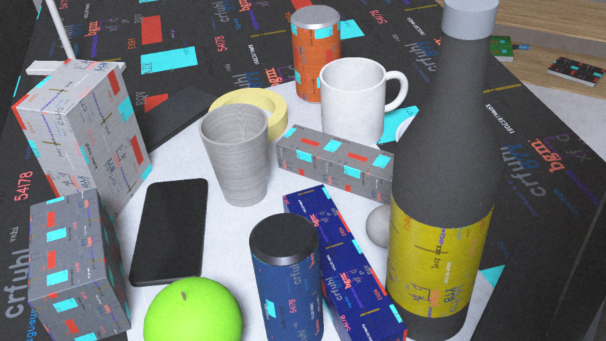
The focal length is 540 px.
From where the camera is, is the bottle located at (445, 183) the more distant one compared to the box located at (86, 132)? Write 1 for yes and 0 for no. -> 0
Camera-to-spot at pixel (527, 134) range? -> The depth at the spot at pixel (527, 134) is 69.2cm.
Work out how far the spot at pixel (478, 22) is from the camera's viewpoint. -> The spot at pixel (478, 22) is at a depth of 30.1cm.
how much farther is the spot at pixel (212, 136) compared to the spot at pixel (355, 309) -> With the spot at pixel (355, 309) set to zero depth, the spot at pixel (212, 136) sits at 14.0cm.
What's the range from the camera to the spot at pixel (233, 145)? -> The spot at pixel (233, 145) has a depth from the camera of 54.6cm.
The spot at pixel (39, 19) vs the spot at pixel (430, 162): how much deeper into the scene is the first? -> In this image, the spot at pixel (39, 19) is behind the spot at pixel (430, 162) by roughly 69.2cm.
